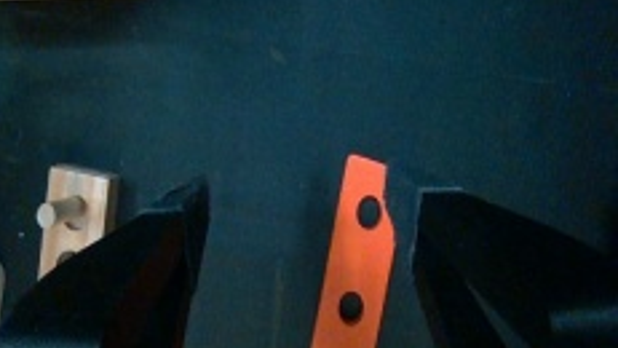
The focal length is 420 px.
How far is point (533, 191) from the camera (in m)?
0.19
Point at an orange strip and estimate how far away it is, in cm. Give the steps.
Pixel: (359, 258)
Endpoints: (322, 302), (380, 313)
Size in the image = √((380 − 322)² + (313 − 302)²) = 59 px
Physical size ≈ 2.7 cm
Distance from the camera = focal length × physical size / size in the image = 420 × 2.7 / 59 = 19.2 cm
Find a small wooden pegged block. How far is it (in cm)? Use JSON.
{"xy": [78, 210], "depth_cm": 19.3}
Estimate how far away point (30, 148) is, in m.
0.21
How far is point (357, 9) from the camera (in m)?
0.20
